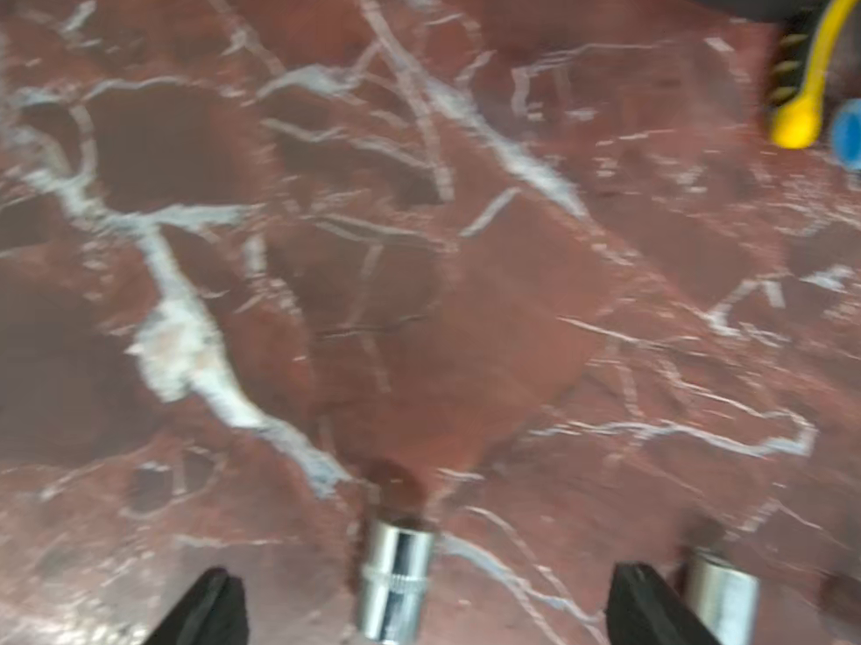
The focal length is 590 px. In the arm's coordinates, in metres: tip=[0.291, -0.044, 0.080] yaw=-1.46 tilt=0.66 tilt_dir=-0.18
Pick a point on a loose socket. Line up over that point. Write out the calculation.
Loose socket: pixel (396, 588)
Going straight down, the gripper lands at: (369, 494)
Error right in the picture ≈ 0.006 m
Error up in the picture ≈ -0.020 m
Picture right, in the arm's axes = (cos(yaw), sin(yaw)) = (cos(-1.46), sin(-1.46)) = (0.111, -0.994)
Picture up, in the arm's axes = (-sin(yaw), cos(yaw)) = (0.994, 0.111)
Move = error right * picture right + error up * picture up = 0.006 * (0.111, -0.994) + (-0.020) * (0.994, 0.111) = (-0.019, -0.008) m
Target = tip + move = (0.291, -0.044) + (-0.019, -0.008) = (0.272, -0.052) m
Length of the move = sqrt((-0.019)^2 + (-0.008)^2) = 0.021 m
Lined up before moving (within 0.02 m)? 0.021 >= 0.02, so no
